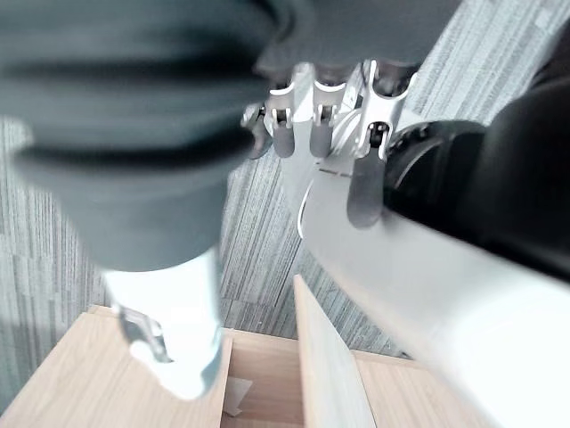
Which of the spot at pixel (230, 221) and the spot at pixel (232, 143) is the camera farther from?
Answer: The spot at pixel (230, 221) is further.
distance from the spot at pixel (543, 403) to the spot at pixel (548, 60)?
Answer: My estimate is 10.2 cm.
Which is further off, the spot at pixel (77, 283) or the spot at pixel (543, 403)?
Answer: The more distant is the spot at pixel (77, 283).
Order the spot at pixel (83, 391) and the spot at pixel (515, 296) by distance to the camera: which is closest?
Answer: Looks like the spot at pixel (515, 296).
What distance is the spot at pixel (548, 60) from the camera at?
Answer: Depth: 8.8 cm.
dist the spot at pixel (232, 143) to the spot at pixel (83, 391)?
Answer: About 62.6 cm apart.
